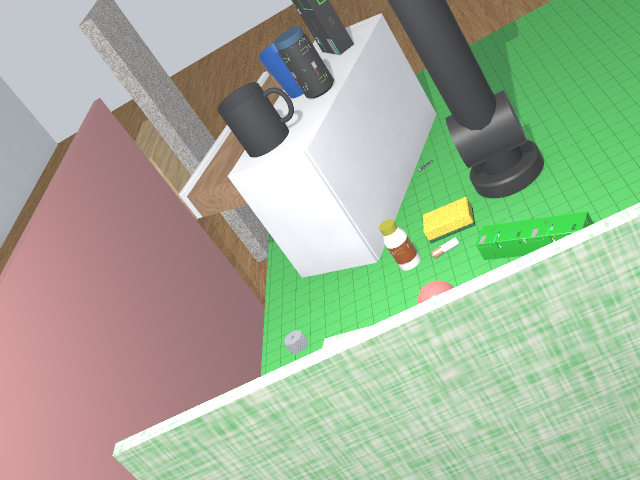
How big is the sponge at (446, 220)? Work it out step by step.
Real size ≈ 9.4 cm
Endpoints: (423, 230), (472, 210)
Size in pixels = √((472 − 423)² + (230 − 210)²) = 53 px
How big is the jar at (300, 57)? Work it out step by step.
Real size ≈ 13.3 cm
Endpoints: (285, 32), (322, 93)
Size in pixels = √((322 − 285)² + (93 − 32)²) = 71 px
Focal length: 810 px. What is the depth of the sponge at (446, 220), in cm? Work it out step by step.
Distance from the camera = focal length × real size ÷ size in pixels = 810 × 9.4 ÷ 53 = 143.7 cm
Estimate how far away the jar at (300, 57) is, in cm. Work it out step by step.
Distance from the camera = focal length × real size ÷ size in pixels = 810 × 13.3 ÷ 71 = 151.7 cm
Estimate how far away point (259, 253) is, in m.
3.077
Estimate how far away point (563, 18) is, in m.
1.869
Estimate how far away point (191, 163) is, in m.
2.863
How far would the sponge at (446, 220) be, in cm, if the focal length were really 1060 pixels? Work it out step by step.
Distance from the camera = focal length × real size ÷ size in pixels = 1060 × 9.4 ÷ 53 = 188.0 cm
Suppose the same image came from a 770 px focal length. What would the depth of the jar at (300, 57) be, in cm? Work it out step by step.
Distance from the camera = focal length × real size ÷ size in pixels = 770 × 13.3 ÷ 71 = 144.2 cm
